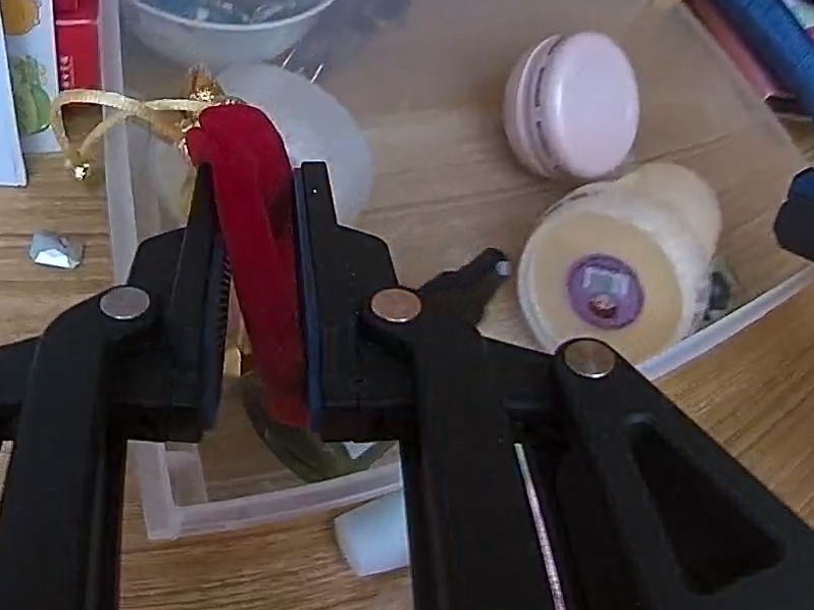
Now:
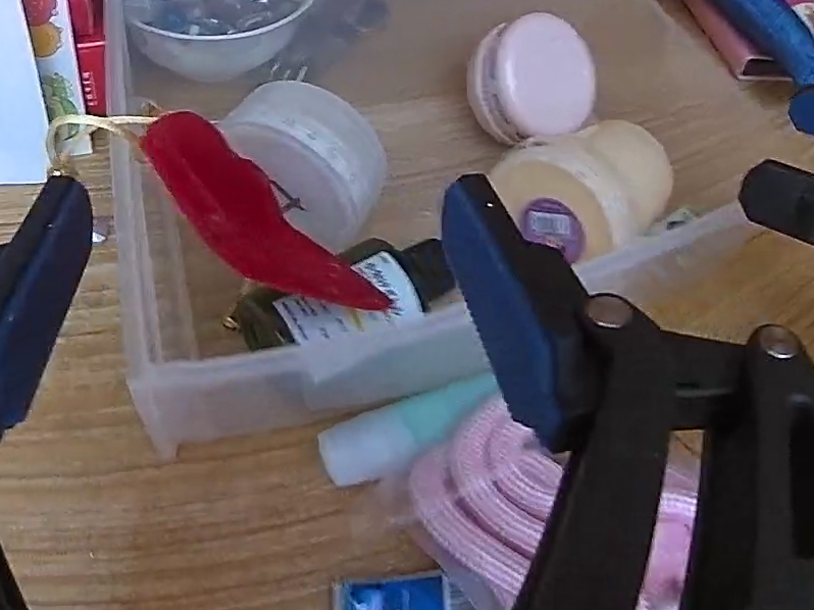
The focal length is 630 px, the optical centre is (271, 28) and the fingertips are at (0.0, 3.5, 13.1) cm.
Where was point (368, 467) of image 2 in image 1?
[394, 557]
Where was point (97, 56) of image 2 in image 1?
[81, 38]
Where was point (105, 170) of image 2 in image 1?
[84, 174]
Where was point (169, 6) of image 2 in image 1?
out of view
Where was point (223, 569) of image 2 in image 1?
out of view
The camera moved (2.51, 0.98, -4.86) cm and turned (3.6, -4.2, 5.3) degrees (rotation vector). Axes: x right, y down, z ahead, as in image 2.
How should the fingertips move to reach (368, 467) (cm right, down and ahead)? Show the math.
Same point in image 1: (394, 557)
Lens distortion: too large to triangulate
Depth by eye ≈ 16.1 cm
Right of the camera ≈ 3.0 cm
Down from the camera ≈ 13.8 cm
Offset = (right, down, depth) - fingertips = (3.0, 13.8, 16.1) - (0.0, 3.5, 13.1) = (3.0, 10.3, 3.0) cm
Between the fingers? no
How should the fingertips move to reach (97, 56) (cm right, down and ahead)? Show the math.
Same point in image 1: (81, 38)
Lens distortion: small
Without the rotation = (81, 38) rotated by (-3.6, 4.2, -5.3) degrees = (133, 92)
Disparity in x = 133 - 97 = 36 px
Pixels from centre = 133 - 271 = -138 px
Depth = (focal length · move right - pixels from centre · move ahead) / disparity = (630 · 2.51 - (-138) · (-4.86)) / 36 = (1581.3 - 670.68) / 36 = 910.62 / 36 = 25.3 cm
Right of the camera ≈ -7.2 cm
Down from the camera ≈ 1.1 cm
Offset = (right, down, depth) - fingertips = (-7.2, 1.1, 25.3) - (0.0, 3.5, 13.1) = (-7.2, -2.4, 12.2) cm
Between the fingers? no
